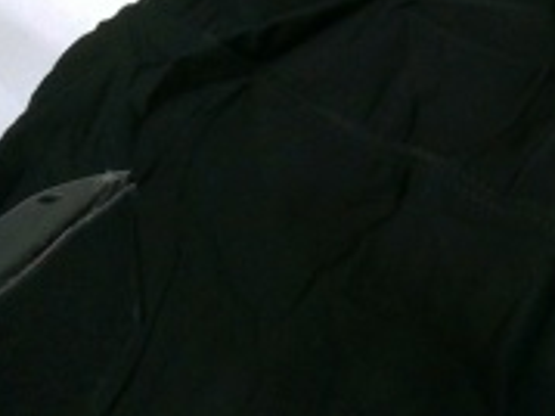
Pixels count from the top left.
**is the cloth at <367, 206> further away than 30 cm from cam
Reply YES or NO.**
NO.

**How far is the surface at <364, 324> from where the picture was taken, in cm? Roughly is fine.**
15 cm.

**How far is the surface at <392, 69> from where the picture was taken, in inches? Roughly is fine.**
7 in.

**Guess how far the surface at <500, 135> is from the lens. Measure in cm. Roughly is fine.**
16 cm.

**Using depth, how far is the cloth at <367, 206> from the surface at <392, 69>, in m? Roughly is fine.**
0.04 m.

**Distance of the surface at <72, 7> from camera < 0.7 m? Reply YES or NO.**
YES.

